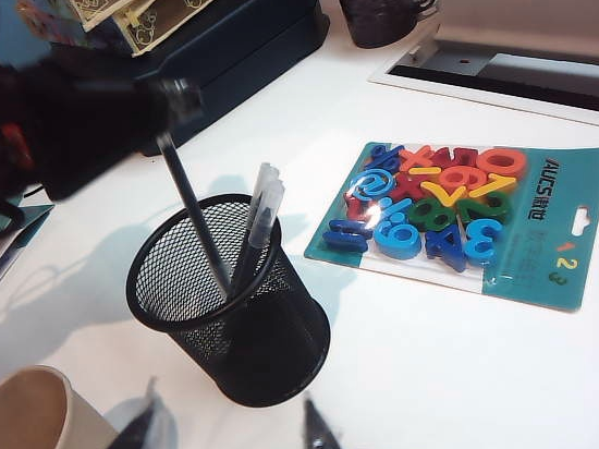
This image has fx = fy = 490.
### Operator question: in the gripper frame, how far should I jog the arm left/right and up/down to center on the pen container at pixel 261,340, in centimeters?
0.1 cm left / 11.3 cm down

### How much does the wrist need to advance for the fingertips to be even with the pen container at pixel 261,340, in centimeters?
about 12.7 cm

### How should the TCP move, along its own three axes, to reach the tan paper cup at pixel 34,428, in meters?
0.127 m left / 0.163 m down / 0.107 m forward

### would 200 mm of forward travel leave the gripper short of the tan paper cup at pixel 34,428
nope

